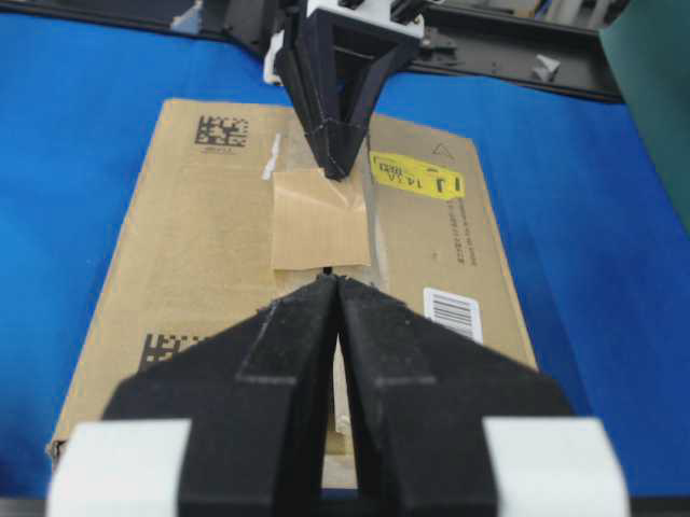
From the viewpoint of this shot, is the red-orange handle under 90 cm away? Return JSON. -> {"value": null}
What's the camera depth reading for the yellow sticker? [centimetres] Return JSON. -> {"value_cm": 42.2}
